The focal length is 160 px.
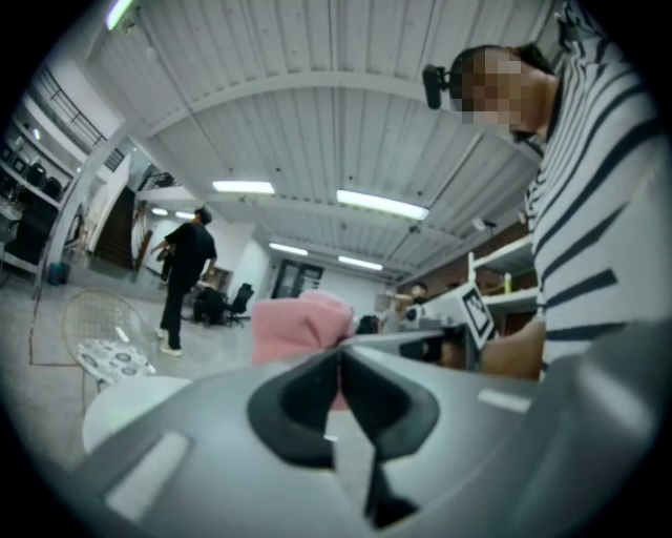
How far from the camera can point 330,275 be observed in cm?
493.7

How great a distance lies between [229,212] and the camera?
3762mm

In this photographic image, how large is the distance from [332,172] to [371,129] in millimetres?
860

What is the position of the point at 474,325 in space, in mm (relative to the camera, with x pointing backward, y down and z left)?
(-130, 59, -142)

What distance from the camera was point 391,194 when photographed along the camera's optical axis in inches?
86.70

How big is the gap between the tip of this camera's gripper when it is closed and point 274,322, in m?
0.059

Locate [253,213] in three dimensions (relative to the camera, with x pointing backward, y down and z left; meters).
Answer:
(-3.647, -1.419, 2.153)

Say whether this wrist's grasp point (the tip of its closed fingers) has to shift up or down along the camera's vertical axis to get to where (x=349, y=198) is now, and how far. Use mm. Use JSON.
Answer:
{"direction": "up", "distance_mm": 997}

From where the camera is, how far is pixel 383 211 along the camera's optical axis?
2635 millimetres

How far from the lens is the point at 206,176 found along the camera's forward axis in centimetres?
241.0

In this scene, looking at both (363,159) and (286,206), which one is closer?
(363,159)

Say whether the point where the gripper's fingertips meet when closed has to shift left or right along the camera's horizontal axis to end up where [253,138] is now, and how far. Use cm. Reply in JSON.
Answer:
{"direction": "left", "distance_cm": 114.9}

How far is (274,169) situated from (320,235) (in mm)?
2143

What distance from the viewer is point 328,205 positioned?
2788 mm

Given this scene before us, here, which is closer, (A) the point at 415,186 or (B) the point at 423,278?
(A) the point at 415,186

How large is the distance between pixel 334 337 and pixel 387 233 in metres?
3.437

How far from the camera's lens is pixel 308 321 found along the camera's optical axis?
0.114 m

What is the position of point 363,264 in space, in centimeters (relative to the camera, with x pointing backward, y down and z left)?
(-437.2, -13.7, -72.9)

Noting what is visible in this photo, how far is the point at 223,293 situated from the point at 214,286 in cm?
40.9

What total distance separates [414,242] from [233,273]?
441.4cm

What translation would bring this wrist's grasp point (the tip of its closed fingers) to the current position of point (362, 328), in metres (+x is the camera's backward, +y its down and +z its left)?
(-3.376, 1.312, -0.568)

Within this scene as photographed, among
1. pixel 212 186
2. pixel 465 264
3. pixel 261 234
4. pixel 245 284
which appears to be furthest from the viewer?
pixel 261 234

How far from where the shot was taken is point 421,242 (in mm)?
3198

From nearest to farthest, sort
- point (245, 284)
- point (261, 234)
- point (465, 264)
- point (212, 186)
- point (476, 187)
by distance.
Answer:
point (476, 187) < point (465, 264) < point (212, 186) < point (245, 284) < point (261, 234)

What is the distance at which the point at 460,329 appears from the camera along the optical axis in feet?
0.441

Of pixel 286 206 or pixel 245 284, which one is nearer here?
pixel 286 206

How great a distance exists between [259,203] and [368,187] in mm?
2130
